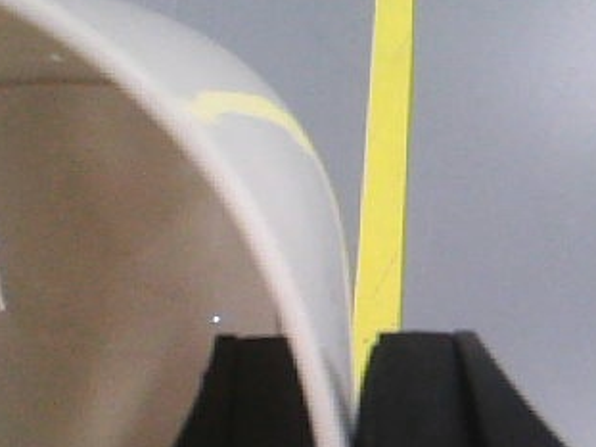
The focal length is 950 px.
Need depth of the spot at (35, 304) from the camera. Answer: ~19.6 cm
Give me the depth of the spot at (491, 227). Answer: ~120.2 cm
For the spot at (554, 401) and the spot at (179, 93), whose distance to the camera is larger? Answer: The spot at (554, 401)
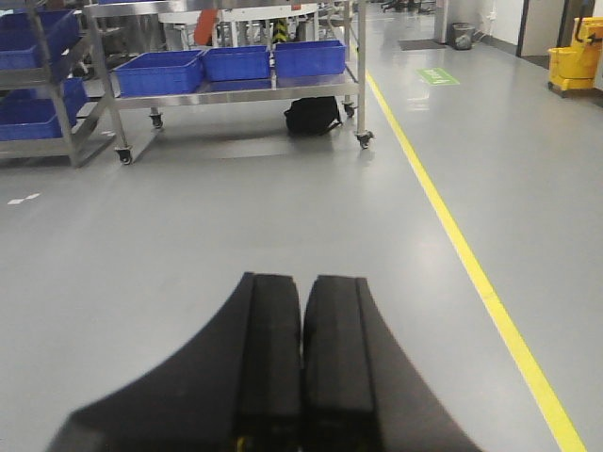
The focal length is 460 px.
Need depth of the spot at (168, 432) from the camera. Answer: ~6.5 cm
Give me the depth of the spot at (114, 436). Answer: ~6.3 cm
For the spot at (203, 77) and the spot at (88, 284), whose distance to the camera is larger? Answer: The spot at (203, 77)
